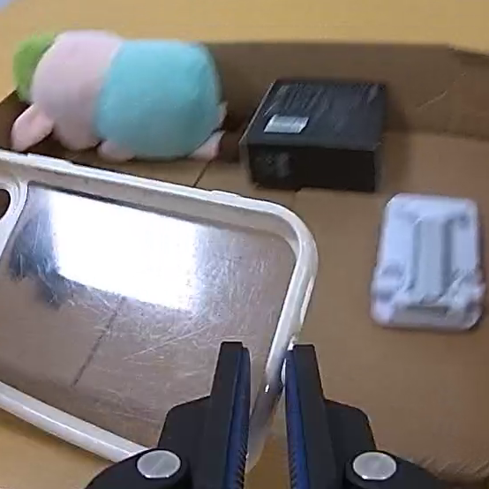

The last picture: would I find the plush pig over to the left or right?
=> left
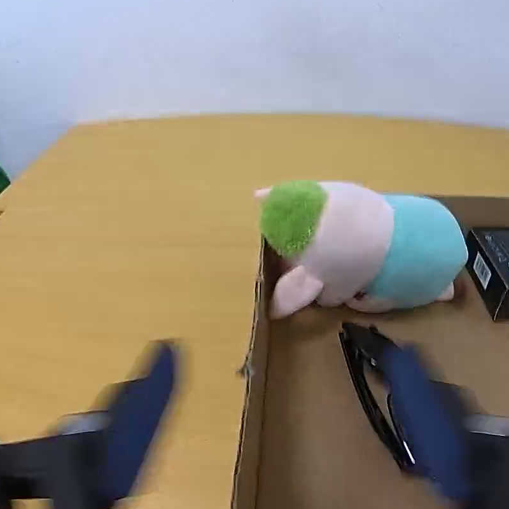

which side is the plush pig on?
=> right
